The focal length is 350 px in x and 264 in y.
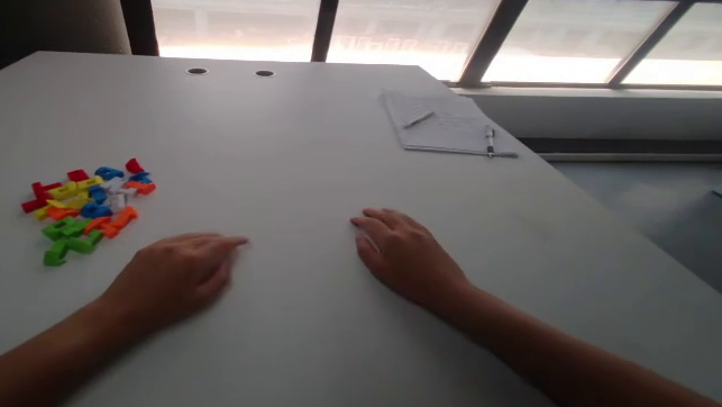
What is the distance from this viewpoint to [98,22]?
1042 mm

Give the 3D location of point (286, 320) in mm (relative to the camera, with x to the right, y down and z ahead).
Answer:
(-78, 150, 387)

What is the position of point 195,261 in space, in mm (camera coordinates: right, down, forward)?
(-166, 81, 354)

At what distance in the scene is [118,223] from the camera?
41.5 cm

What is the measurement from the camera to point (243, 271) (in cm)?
42.2

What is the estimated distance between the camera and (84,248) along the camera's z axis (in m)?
0.376

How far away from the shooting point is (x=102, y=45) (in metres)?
1.134

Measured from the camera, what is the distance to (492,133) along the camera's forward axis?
81.0cm

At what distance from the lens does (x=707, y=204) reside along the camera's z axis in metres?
2.255

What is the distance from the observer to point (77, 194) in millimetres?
423

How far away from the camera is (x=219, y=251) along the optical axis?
1.240 ft
